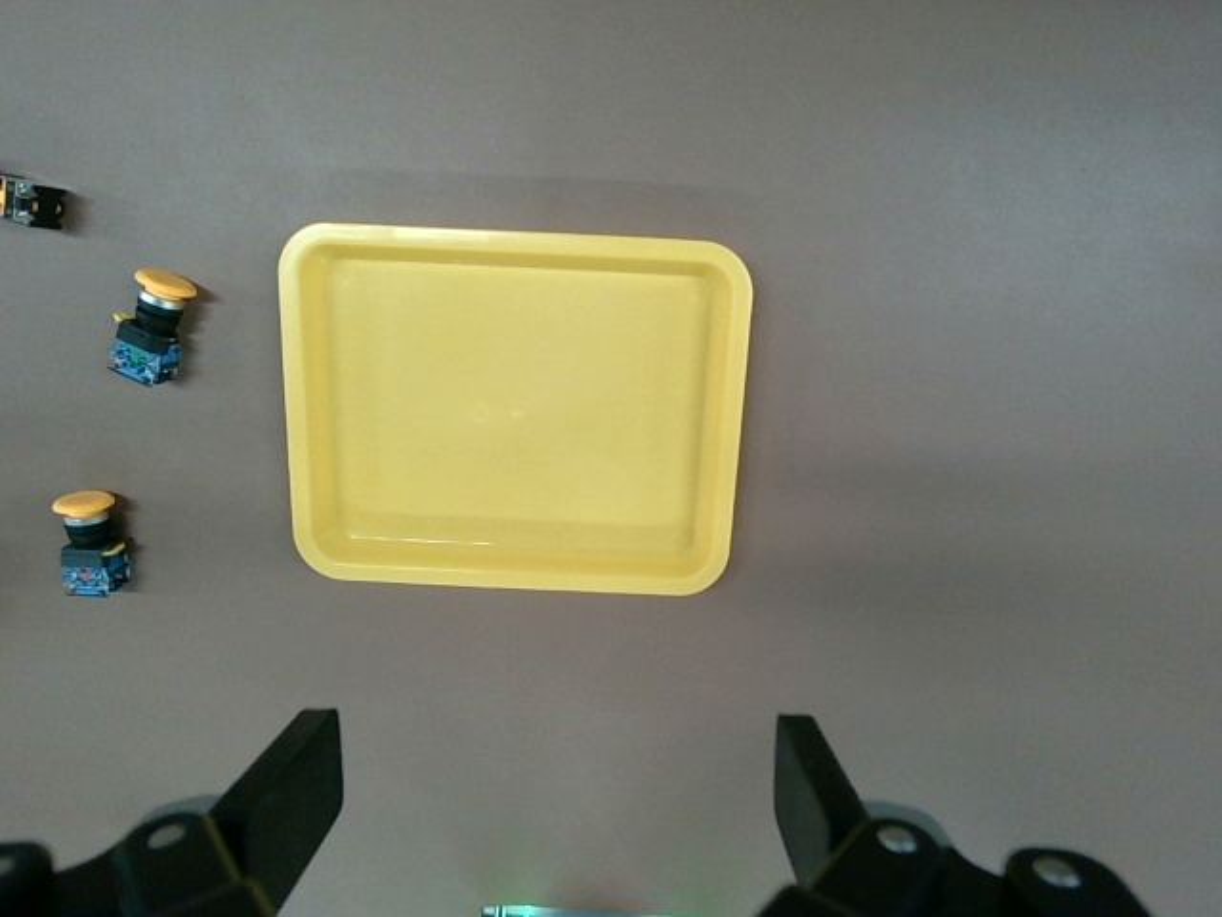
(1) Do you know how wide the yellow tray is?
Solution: Somewhere near 33.4cm.
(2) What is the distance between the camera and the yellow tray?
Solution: That's 51.8cm.
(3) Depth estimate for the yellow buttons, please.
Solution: Estimated at 56.7cm.
